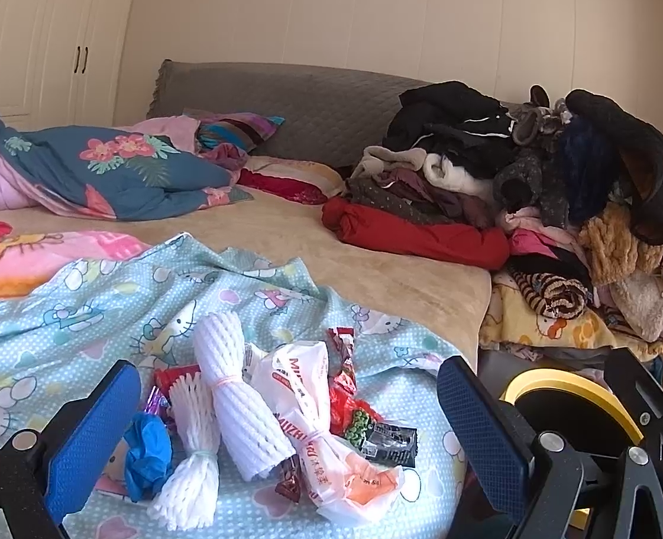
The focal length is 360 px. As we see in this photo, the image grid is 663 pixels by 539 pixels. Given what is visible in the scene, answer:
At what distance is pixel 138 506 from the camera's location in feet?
0.654

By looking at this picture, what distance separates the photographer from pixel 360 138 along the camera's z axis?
5.263 feet

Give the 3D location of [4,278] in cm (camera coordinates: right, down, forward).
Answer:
(-45.3, 1.4, 35.7)

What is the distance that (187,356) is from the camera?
1.231 ft

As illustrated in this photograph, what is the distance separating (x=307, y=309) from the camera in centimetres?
54.1

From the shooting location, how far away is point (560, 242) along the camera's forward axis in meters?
0.909

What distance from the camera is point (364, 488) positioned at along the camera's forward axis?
22.4cm

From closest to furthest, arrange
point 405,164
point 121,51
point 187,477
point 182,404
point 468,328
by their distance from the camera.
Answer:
point 187,477
point 182,404
point 468,328
point 405,164
point 121,51

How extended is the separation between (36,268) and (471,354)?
2.338 feet

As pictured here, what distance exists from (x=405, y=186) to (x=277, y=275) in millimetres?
601

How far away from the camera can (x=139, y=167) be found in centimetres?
85.4

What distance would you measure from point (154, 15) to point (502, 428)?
125.39 inches

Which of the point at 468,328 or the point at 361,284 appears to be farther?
the point at 361,284

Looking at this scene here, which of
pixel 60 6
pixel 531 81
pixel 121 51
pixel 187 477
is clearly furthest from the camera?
pixel 121 51

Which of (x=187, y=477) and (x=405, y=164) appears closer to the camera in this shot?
(x=187, y=477)

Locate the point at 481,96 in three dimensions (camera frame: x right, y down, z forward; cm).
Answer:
(60.1, -66.0, 122.1)

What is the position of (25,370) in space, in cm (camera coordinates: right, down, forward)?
(-31.8, 11.0, 27.2)

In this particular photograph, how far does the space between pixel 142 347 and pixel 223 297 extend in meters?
0.151

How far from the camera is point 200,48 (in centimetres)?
203.6

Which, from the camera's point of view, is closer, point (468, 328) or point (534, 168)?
point (468, 328)

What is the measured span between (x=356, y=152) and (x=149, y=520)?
5.282 ft

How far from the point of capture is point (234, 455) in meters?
0.238

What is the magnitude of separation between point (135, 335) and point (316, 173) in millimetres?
1257
